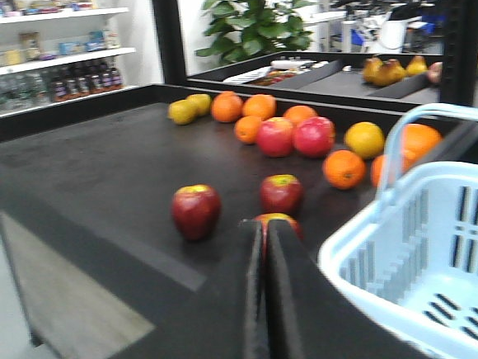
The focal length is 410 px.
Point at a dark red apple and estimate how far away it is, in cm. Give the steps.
Location: (196, 204)
Edge pixels: (196, 185), (196, 239)
Size in the image = 239 - 185 = 54 px
True size ≈ 8.2 cm
Depth = focal length × true size / size in the image = 410 × 8.2 / 54 = 62.3 cm
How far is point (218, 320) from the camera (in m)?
0.069
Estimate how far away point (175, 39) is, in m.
1.525
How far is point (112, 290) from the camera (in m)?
0.563
